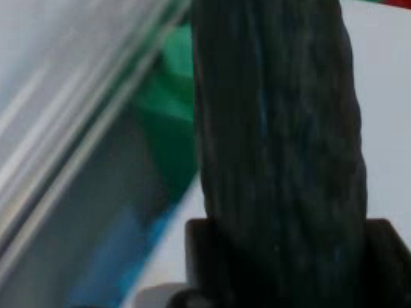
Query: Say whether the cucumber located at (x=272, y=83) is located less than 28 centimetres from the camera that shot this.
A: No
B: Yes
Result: B
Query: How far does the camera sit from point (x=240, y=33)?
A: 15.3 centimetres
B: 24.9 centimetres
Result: A
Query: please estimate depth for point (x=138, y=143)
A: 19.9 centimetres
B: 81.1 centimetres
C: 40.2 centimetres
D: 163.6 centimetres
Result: B
